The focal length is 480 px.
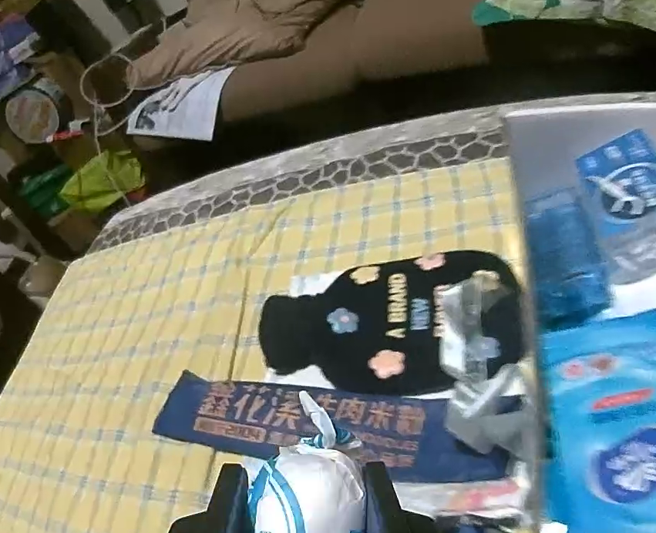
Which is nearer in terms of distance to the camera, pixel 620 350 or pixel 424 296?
pixel 620 350

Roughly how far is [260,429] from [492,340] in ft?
0.52

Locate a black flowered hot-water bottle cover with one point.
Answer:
(367, 321)

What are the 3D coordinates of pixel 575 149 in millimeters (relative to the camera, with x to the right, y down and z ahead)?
(167, -86, 287)

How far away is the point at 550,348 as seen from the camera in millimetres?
203

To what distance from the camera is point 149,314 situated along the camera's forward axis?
1.529ft

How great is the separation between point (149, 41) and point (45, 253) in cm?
71.4

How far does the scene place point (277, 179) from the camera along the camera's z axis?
56.5 centimetres

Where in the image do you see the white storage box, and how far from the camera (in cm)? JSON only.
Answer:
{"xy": [652, 129], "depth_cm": 25.6}

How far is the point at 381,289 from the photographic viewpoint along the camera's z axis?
0.34 meters

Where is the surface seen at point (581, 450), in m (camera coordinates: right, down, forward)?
(0.102, 0.068, 0.158)

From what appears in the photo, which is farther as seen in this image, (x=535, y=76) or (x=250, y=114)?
(x=250, y=114)

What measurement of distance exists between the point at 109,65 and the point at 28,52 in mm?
658

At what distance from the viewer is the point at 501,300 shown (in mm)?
289

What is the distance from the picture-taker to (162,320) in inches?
17.69

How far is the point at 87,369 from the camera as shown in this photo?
0.44m

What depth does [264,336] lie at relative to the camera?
0.33 m

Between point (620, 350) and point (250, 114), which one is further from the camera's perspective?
point (250, 114)

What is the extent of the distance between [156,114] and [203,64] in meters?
0.17
